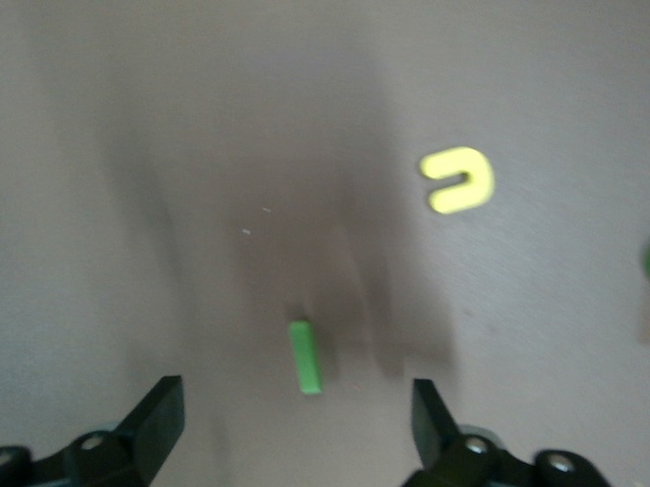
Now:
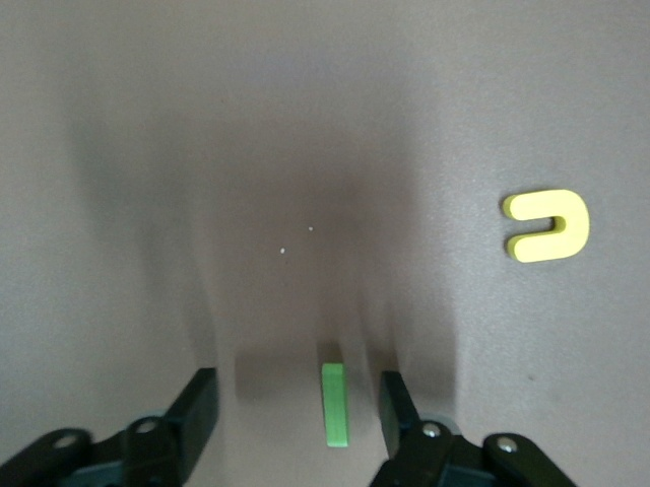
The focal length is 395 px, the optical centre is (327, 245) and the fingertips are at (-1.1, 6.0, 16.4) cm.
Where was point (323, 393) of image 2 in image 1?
[292, 346]
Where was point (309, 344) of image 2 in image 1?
[276, 306]
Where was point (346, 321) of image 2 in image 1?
[306, 282]
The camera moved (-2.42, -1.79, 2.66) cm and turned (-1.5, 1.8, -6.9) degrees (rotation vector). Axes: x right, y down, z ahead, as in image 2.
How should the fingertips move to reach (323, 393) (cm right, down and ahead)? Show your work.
Match in image 1: (292, 346)
Lens distortion: small
Corrected for the turn = (292, 346) rotated by (1.5, -1.8, 6.9) degrees = (268, 330)
Shift in y = 330 − 393 = -63 px
Pixels from centre = 330 − 245 = 85 px
Depth = (focal length × move down − pixels from centre × move ahead) ÷ shift = (395 × (-1.79) − 85 × 2.66) ÷ (-63) = (-707.05 − 226.1) ÷ (-63) = -933.15 ÷ (-63) = 14.8 cm
Right of the camera = (x − centre x) × depth ÷ focal length = (323 − 327) × 14.8 ÷ 395 = -0.1 cm
Down from the camera = (y − centre y) × depth ÷ focal length = (393 − 245) × 14.8 ÷ 395 = 5.5 cm
Offset = (right, down, depth) − fingertips = (-0.1, 5.5, 14.8) − (-1.1, 6.0, 16.4) = (1.0, -0.5, -1.6) cm
Would the fingertips close on that exact spot? yes
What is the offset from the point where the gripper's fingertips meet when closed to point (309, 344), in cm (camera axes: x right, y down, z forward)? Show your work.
Match in image 1: (276, 306)
Lens distortion: small
Corrected for the turn = (276, 306) rotated by (1.5, -1.8, 6.9) degrees = (257, 288)
Shift in y = 288 − 344 = -56 px
Pixels from centre = 288 − 245 = 43 px
Depth = (focal length × move down − pixels from centre × move ahead) ÷ shift = (395 × (-1.79) − 43 × 2.66) ÷ (-56) = (-707.05 − 114.38) ÷ (-56) = -821.43 ÷ (-56) = 14.7 cm
Right of the camera = (x − centre x) × depth ÷ focal length = (309 − 327) × 14.7 ÷ 395 = -0.7 cm
Down from the camera = (y − centre y) × depth ÷ focal length = (344 − 245) × 14.7 ÷ 395 = 3.7 cm
Offset = (right, down, depth) − fingertips = (-0.7, 3.7, 14.7) − (-1.1, 6.0, 16.4) = (0.4, -2.3, -1.7) cm
Would the fingertips close on that exact spot? no
